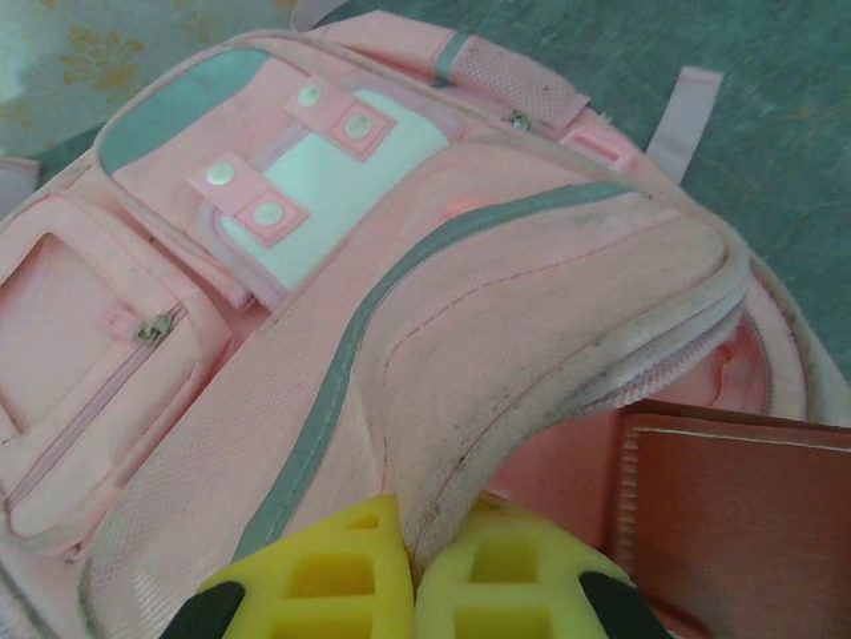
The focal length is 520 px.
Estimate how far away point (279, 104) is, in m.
0.26
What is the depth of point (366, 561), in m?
0.07
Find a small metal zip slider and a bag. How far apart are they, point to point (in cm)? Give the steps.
Small metal zip slider: pixel (152, 332), depth ≈ 21.9 cm
Bag: pixel (275, 199), depth ≈ 23.7 cm
Difference across the image ≈ 7.6 cm
Depth difference = 23.7 − 21.9 = 1.8 cm
Total distance = √(difference across the image² + depth difference²) = √(7.6² + 1.8²) = 7.8 cm
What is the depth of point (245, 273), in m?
0.23
